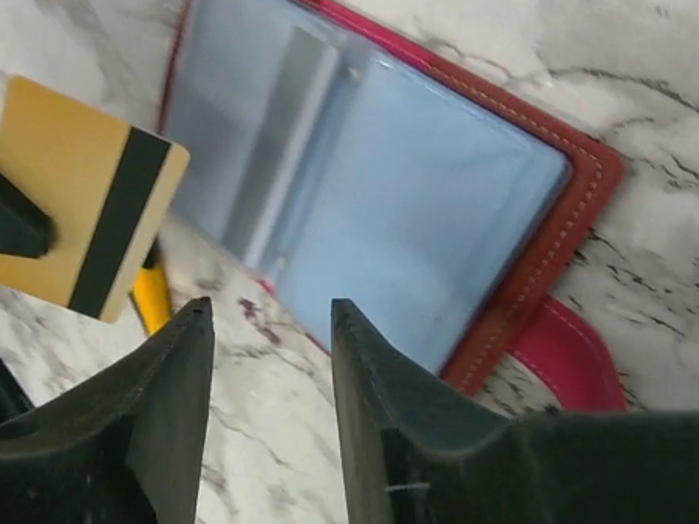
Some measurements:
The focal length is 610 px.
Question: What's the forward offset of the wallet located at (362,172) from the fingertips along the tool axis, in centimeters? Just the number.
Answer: 4.9

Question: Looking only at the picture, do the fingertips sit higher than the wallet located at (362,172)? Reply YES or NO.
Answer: NO

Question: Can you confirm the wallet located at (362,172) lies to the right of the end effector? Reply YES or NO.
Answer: YES

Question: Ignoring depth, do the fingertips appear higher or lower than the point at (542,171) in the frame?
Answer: lower

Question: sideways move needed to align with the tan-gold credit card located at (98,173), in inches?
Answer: left by 2.1

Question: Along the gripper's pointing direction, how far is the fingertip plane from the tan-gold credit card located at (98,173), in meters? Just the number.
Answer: 0.050

